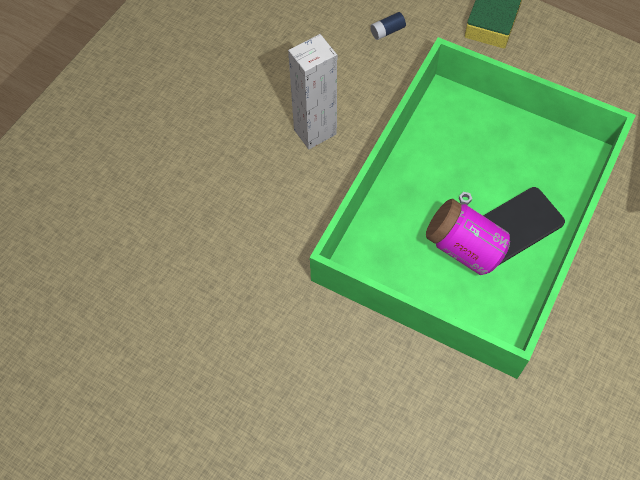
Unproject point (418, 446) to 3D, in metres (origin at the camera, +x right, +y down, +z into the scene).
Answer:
(0.122, 0.257, 1.064)

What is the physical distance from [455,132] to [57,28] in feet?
5.443

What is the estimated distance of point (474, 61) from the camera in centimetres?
124.3

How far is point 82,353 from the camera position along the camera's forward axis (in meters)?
1.124

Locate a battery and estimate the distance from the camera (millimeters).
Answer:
(388, 25), 1327 millimeters

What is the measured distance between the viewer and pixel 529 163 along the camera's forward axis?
4.064ft

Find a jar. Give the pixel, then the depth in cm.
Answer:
(468,237), 109.2 cm

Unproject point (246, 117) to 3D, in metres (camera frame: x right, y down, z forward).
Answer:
(-0.110, -0.184, 1.284)

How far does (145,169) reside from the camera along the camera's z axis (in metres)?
1.246

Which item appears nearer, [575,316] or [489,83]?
[575,316]

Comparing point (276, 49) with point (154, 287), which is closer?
point (154, 287)

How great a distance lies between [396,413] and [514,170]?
398 mm

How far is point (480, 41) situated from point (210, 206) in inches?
19.61

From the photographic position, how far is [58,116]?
129.0 cm

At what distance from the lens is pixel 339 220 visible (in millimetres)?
1124

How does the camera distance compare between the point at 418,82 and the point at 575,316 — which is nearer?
the point at 575,316

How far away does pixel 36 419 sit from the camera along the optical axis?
1.086 m

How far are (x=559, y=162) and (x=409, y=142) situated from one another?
0.218 metres

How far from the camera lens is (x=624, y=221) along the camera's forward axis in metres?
1.198
